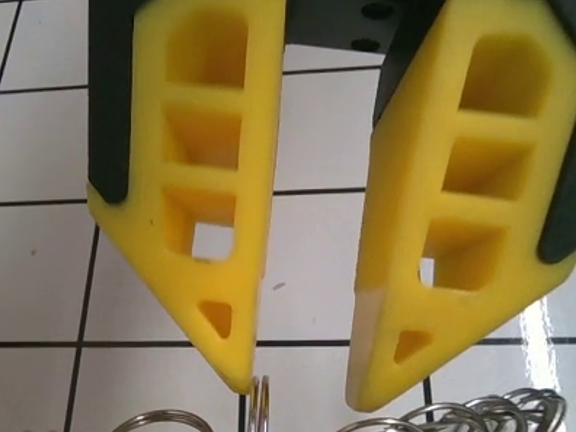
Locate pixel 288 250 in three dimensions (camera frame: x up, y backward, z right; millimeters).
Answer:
(-22, -353, 0)

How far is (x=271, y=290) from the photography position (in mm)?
341

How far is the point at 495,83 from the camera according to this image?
87 millimetres

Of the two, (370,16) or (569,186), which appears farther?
(370,16)

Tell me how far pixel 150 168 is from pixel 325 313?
0.26m

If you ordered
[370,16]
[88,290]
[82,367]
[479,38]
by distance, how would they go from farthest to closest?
[88,290] → [82,367] → [370,16] → [479,38]

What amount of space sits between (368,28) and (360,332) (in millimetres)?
65

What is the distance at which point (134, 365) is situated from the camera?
0.32 metres

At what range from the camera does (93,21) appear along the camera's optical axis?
0.253 ft

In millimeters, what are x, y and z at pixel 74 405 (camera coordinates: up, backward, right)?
(-108, -314, -122)

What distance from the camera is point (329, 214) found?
364 millimetres

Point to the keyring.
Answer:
(258, 419)

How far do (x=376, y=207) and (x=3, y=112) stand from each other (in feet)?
1.32

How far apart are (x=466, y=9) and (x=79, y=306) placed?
31.7 centimetres

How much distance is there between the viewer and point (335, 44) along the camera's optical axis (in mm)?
134

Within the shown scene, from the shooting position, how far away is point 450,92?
0.257 feet

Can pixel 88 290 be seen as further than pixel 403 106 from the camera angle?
Yes

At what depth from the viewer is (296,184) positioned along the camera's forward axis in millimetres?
376
